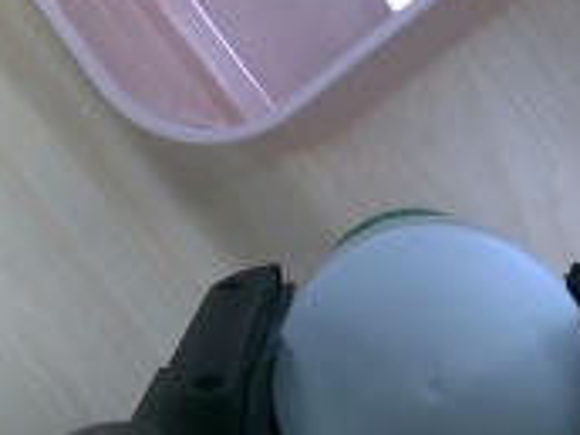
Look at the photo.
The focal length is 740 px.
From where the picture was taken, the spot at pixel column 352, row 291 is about 8.6 cm away.
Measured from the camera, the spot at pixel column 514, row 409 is 8.3 cm away.
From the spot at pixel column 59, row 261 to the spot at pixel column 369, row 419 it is 21.7 cm.
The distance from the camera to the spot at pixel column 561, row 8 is 25.7 cm.
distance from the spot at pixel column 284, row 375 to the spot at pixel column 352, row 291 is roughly 1.3 cm
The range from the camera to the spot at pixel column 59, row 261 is 28.1 cm.
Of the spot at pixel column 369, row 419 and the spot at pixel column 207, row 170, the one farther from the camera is the spot at pixel column 207, row 170.
